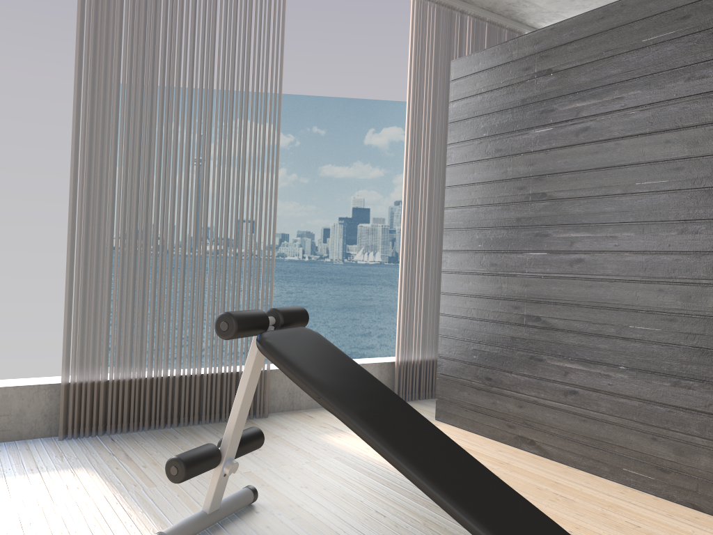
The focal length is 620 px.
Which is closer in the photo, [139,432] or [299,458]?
[299,458]

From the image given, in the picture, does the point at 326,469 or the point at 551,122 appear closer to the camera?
the point at 326,469

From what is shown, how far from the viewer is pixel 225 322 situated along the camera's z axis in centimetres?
179

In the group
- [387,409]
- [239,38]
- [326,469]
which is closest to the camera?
[387,409]

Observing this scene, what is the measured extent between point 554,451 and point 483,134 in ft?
5.61

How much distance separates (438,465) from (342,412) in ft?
0.97

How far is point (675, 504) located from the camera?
2472 millimetres

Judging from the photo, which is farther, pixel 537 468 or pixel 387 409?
pixel 537 468

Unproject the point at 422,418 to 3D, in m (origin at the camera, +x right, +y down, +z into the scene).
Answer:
(0.20, 0.46, 1.90)

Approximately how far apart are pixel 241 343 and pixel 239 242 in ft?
1.86

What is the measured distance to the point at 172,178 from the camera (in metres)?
3.23

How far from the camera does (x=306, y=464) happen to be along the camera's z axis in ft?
9.05

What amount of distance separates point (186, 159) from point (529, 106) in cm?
181

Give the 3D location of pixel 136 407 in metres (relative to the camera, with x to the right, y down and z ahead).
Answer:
(-1.12, 0.72, 3.15)

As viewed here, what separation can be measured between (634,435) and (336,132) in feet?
103

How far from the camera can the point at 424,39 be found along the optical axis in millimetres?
4170

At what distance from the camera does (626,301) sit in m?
2.69

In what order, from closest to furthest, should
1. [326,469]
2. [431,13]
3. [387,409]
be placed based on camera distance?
1. [387,409]
2. [326,469]
3. [431,13]

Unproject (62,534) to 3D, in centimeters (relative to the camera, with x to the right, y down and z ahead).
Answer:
(-94, 85, 197)

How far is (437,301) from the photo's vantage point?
4.28 m

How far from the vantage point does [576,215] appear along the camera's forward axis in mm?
2917

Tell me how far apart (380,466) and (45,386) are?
1.66 metres

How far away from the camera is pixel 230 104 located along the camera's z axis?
339 centimetres
